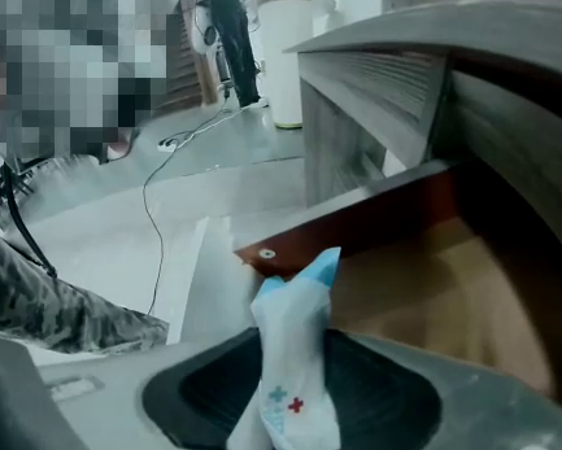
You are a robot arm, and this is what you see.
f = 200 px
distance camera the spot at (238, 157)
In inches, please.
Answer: About 36.7 inches.
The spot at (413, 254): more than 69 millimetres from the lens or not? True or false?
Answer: True.
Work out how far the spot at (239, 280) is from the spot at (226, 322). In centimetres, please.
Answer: About 3.6 centimetres.
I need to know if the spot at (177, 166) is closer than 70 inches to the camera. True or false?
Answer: True.
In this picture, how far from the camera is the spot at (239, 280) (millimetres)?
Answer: About 155 millimetres.
